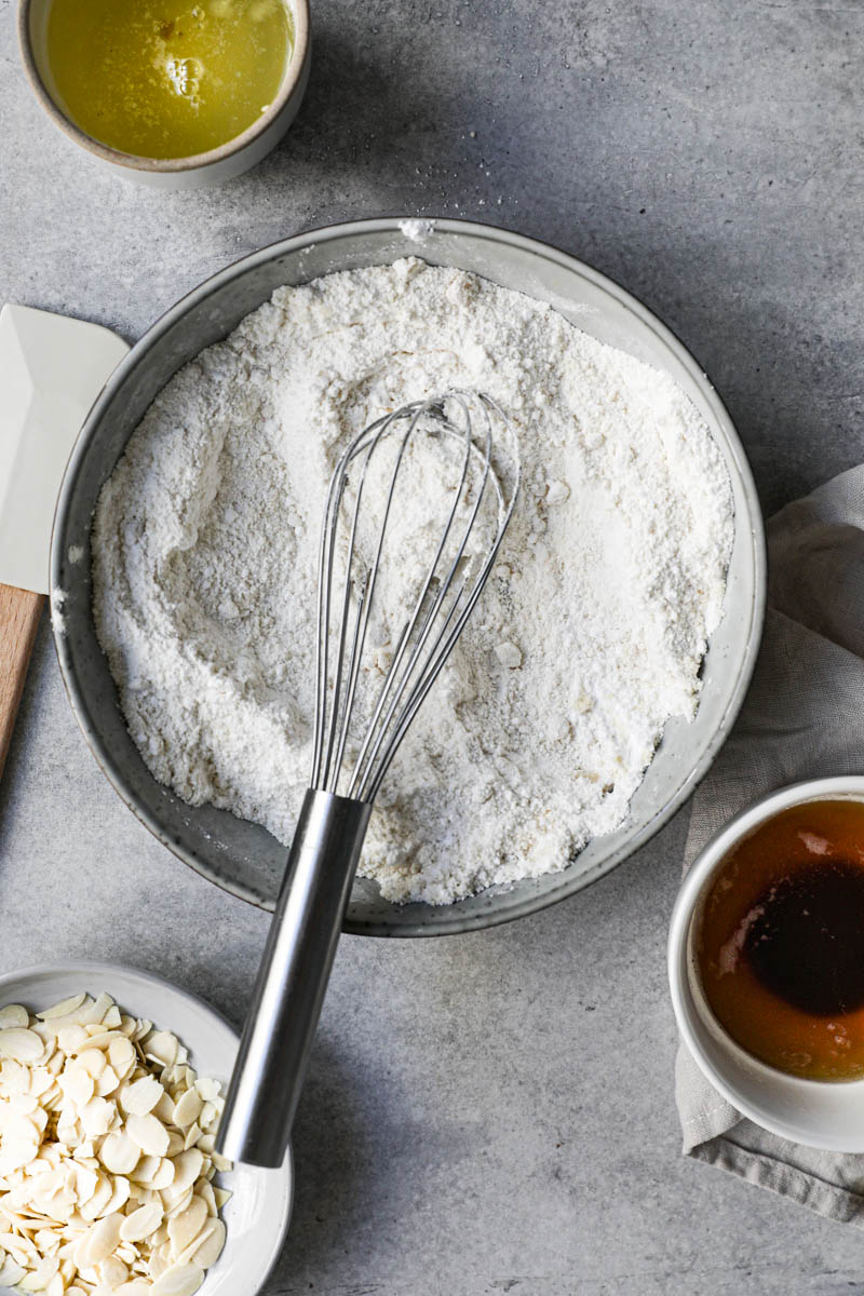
**Question:** From where this photo was taken, how far away is pixel x=386, y=910?
**Answer:** ~511 mm

**Question:** How far back from the lens is the whisk handle end at pixel x=293, y=979?
**Answer:** ~448 mm

**Question:** please estimate depth for the grey ceramic bowl at pixel x=213, y=323
**Answer:** ~505 mm

**Question:** What depth does the camera see the whisk wire loop at pixel x=430, y=596 at?
**Answer:** ~512 mm

**Question:** Report the depth value at the pile of flour at pixel x=528, y=631.
**Answer:** ~514 mm

**Question:** Quick check: how far is the grey ceramic bowl at pixel x=213, y=323 from the metal whisk at pixel x=363, y=724?
**Answer:** ~139 mm

**Question:** I want to know how far the metal whisk at pixel x=363, y=724 is from the camera.
**Answer:** ~512 mm

